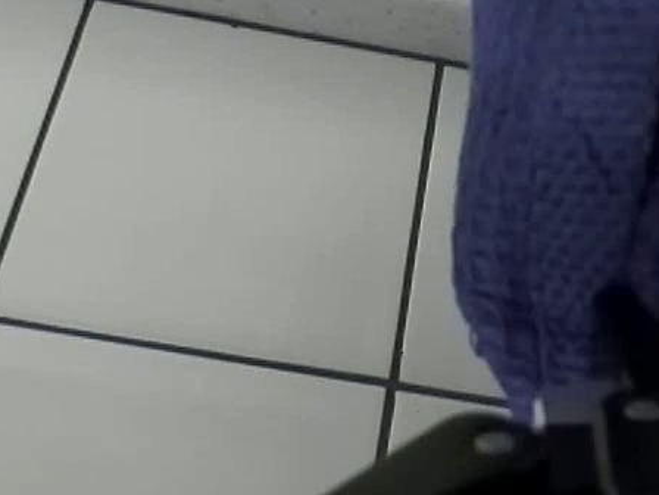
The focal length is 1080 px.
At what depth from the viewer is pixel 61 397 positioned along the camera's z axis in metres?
0.564

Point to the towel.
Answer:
(597,8)

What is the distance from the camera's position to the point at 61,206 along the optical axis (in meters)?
0.597

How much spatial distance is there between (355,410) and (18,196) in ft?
0.698

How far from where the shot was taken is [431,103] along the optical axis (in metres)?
0.629

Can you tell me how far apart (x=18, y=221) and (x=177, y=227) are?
3.22 inches

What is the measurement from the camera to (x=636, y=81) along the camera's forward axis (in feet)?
0.445

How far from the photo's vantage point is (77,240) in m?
0.591

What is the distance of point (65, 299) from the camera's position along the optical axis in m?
0.581

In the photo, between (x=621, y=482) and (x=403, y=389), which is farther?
(x=403, y=389)

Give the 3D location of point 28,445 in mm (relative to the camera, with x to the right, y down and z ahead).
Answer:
(-148, 99, 556)

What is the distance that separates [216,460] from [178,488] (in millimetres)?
23

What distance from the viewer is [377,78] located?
63.2 cm

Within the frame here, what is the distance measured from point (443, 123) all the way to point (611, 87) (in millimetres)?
492

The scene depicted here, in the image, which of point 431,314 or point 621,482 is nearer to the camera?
point 621,482

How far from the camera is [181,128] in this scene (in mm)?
614

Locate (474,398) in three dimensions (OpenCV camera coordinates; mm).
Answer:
(78, 80, 569)
